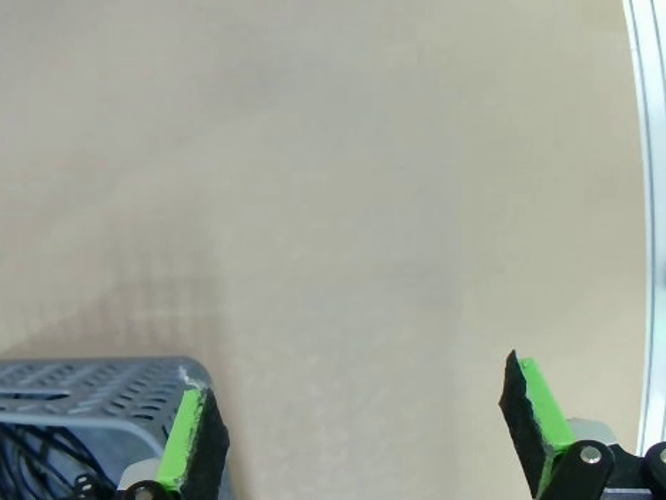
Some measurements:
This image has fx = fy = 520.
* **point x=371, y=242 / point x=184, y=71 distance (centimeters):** 16
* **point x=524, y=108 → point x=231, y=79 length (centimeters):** 19
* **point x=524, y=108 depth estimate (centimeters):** 31
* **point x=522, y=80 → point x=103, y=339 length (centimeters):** 33
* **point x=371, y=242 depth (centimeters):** 32
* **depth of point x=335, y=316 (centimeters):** 33
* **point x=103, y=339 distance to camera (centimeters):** 33
